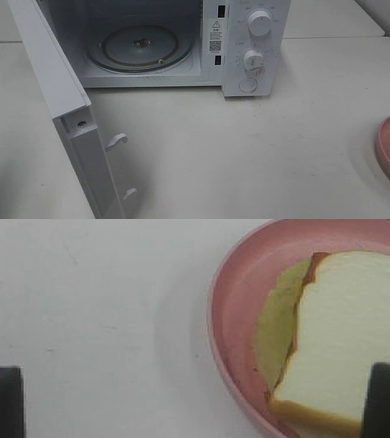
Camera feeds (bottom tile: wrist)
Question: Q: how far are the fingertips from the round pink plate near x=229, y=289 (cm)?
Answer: approx 31.1 cm

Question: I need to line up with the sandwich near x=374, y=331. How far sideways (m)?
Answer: 0.116 m right to line up with the sandwich near x=374, y=331.

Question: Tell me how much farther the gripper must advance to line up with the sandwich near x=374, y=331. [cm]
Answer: 22.3 cm ahead.

